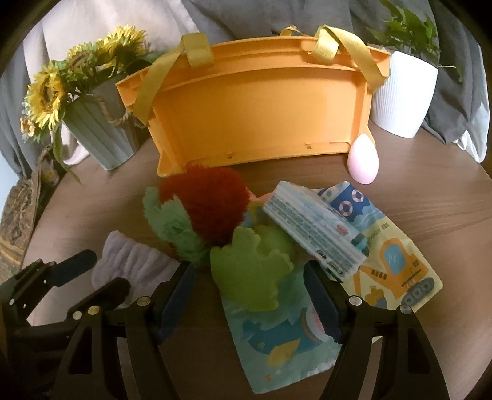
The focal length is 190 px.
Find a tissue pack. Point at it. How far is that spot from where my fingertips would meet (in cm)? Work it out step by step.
Where the fingertips would meet: pixel (250, 264), depth ~ 12.9 cm
Tissue pack: pixel (314, 231), depth ~ 10.3 cm
Ahead = object depth - fingertip depth = 10.3 - 12.9 = -2.6 cm
Right of the fingertips ~ 3.6 cm
Down from the fingertips ~ -2.5 cm
Straight-line distance = sqrt(ahead**2 + right**2 + down**2) = sqrt((-2.6)**2 + 3.6**2 + (-2.5)**2) = 5.1 cm
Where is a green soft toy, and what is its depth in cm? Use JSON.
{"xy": [252, 262], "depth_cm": 10.9}
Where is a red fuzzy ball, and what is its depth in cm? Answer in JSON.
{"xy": [206, 206], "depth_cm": 11.6}
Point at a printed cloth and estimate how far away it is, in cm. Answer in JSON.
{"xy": [283, 345], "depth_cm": 10.1}
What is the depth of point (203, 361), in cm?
10.1
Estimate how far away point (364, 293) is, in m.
0.112
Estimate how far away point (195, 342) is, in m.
0.110
